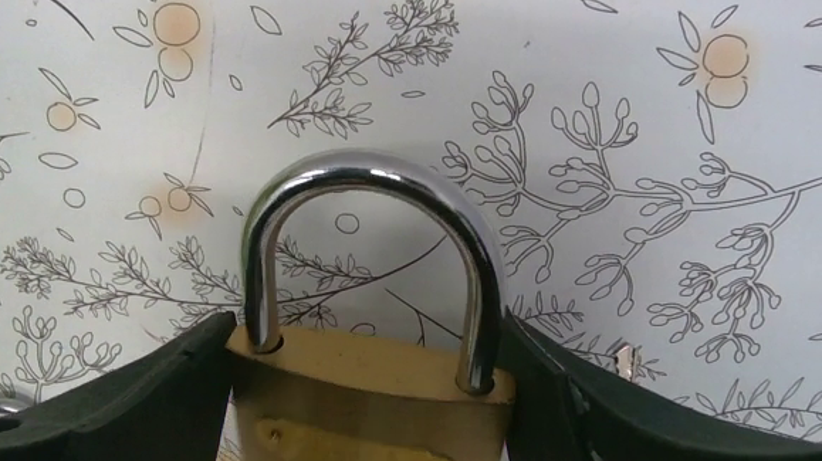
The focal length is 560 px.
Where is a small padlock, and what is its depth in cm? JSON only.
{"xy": [359, 424], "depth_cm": 12.1}
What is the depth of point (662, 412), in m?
0.083
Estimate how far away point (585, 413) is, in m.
0.087
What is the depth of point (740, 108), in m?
0.136
